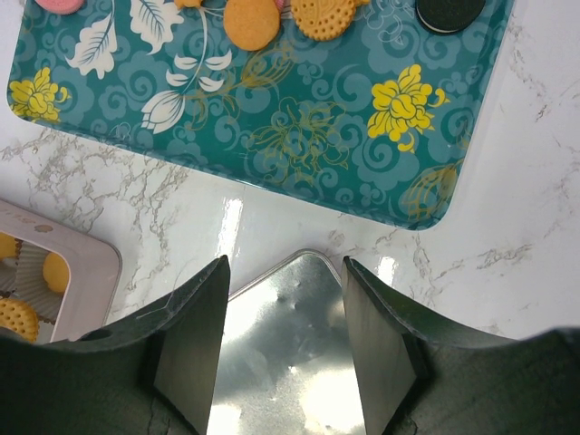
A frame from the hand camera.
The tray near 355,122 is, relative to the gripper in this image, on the right.
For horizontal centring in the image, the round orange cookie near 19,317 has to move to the right.
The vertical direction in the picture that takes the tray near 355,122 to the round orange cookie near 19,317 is down.
